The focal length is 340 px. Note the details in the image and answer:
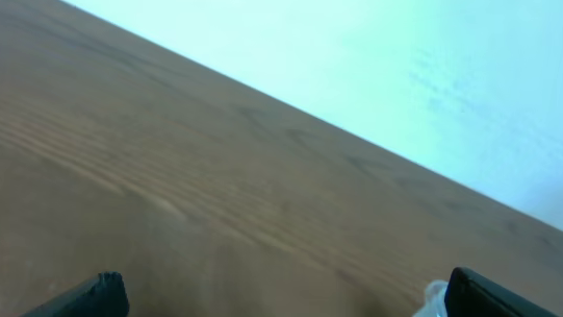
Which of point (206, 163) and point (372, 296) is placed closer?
point (372, 296)

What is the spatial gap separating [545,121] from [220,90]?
1.878 ft

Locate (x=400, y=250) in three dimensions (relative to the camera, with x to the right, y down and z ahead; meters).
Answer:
(0.148, 0.115, 0.420)

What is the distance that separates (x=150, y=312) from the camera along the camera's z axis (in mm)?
234

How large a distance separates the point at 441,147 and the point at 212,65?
454 mm

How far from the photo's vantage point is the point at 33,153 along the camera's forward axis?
29.9 cm

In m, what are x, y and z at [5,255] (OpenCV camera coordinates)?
(-0.187, 0.066, 0.223)

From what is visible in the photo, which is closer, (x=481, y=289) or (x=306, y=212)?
(x=481, y=289)

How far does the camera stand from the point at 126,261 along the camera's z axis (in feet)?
0.84

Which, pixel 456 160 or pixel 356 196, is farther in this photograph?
pixel 456 160

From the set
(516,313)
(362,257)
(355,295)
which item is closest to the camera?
(516,313)

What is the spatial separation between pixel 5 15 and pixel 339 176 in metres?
0.52

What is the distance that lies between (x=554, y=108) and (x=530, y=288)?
0.31 meters

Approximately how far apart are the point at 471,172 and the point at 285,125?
0.40m

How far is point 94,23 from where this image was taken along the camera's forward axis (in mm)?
555

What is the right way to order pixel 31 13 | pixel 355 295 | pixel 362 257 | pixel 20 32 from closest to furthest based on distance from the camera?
pixel 355 295 → pixel 362 257 → pixel 20 32 → pixel 31 13

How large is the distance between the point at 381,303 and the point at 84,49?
1.658 ft

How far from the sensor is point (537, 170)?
0.65 meters

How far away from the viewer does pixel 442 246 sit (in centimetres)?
46.9

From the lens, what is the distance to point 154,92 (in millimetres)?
468

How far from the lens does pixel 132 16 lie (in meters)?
0.58

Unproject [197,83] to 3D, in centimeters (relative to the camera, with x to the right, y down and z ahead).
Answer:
(-13.5, -11.8, 54.0)

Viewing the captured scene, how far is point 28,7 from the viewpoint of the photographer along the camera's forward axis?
19.84 inches
